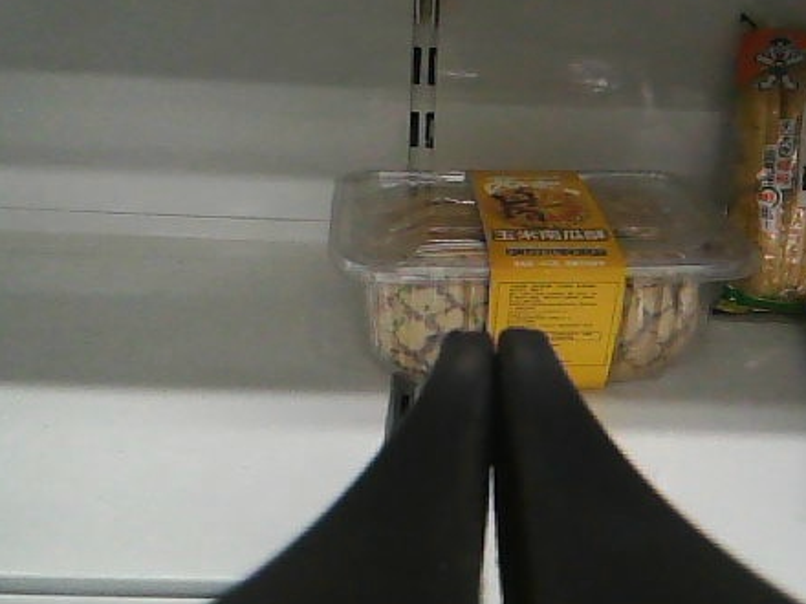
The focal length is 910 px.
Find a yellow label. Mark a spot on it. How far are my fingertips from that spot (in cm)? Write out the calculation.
Where the fingertips would meet: at (498, 397), depth ~ 12.0 cm
Yellow label: at (557, 258), depth ~ 47.8 cm
Ahead = object depth - fingertip depth = 47.8 - 12.0 = 35.8 cm
Right of the fingertips ~ 3.1 cm
Down from the fingertips ~ 1.6 cm
Straight-line distance = sqrt(ahead**2 + right**2 + down**2) = sqrt(35.8**2 + 3.1**2 + 1.6**2) = 36.0 cm
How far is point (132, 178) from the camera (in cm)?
67.8
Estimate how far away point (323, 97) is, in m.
0.662
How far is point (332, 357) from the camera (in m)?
0.549
